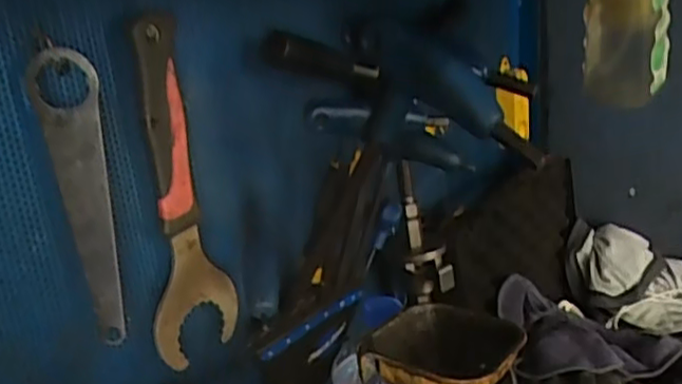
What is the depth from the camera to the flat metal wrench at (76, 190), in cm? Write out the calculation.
Opposite edges: (70, 48), (103, 341)
True size across the view ≈ 18.0 cm
Size in pixels = √((103 − 70)² + (341 − 48)²) = 295 px
Focal length ≈ 690 px
Depth = focal length × true size ÷ size in pixels = 690 × 18.0 ÷ 295 = 42.1 cm
